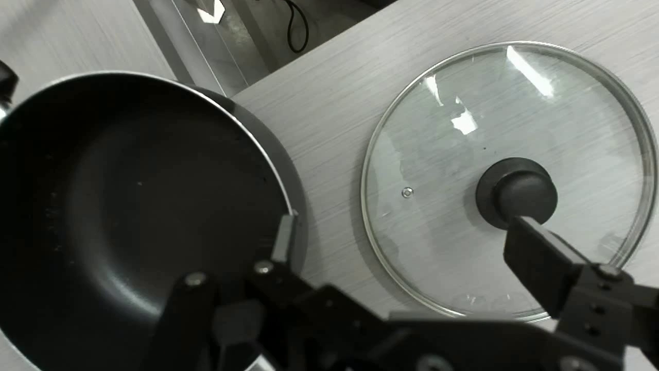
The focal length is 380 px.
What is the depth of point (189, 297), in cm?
10.0
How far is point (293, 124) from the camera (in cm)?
34.6
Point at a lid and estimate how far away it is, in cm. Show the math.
Pixel: (513, 135)
Endpoints: (500, 312), (518, 41)
Size in pixels = √((518 − 500)² + (312 − 41)²) = 272 px
Real size ≈ 24.4 cm
Depth = focal length × real size / size in pixels = 380 × 24.4 / 272 = 34.1 cm
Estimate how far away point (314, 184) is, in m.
0.354
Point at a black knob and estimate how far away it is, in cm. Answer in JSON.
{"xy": [516, 189], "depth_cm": 27.7}
